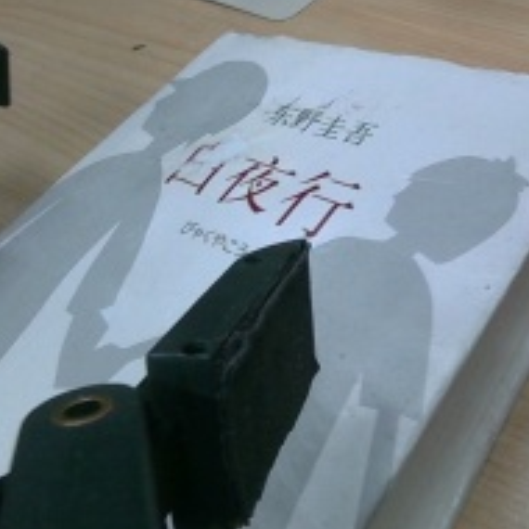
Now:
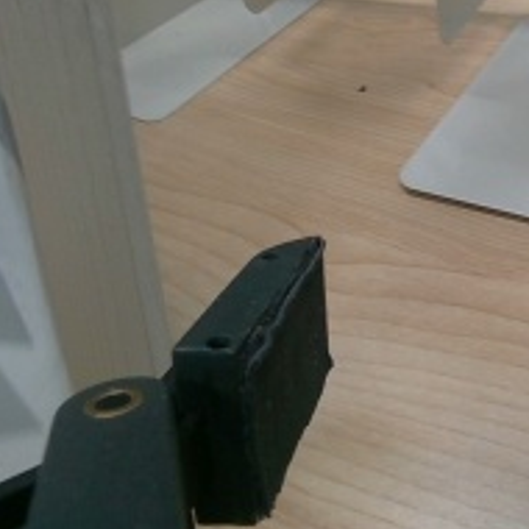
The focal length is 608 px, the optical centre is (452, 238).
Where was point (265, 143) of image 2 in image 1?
[401, 42]
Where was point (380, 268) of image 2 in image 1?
out of view
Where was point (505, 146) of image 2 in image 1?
out of view
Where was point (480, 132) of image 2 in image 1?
out of view
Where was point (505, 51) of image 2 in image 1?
out of view
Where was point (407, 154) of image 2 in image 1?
out of view
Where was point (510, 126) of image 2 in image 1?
out of view
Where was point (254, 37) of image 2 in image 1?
out of view
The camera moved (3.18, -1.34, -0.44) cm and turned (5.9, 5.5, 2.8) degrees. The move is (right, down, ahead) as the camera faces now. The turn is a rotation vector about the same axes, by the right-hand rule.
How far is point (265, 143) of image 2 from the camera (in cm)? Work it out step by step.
Same point in image 1: (401, 42)
Lens distortion: small
With the camera's turn undone = (401, 42) rotated by (-5.9, -5.5, -2.8) degrees = (336, 111)
Parallax in x = 336 - 265 = 71 px
Pixels from centre = 336 - 452 = -116 px
Depth = (focal length * move right - pixels from centre * move ahead) / parallax = (608 * 3.18 - (-116) * (-0.44)) / 71 = (1933.44 - 51.04) / 71 = 1882.4 / 71 = 26.5 cm
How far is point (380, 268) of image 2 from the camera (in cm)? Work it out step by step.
Same point in image 1: out of view, so can't triangulate
Depth ~ 20.6 cm
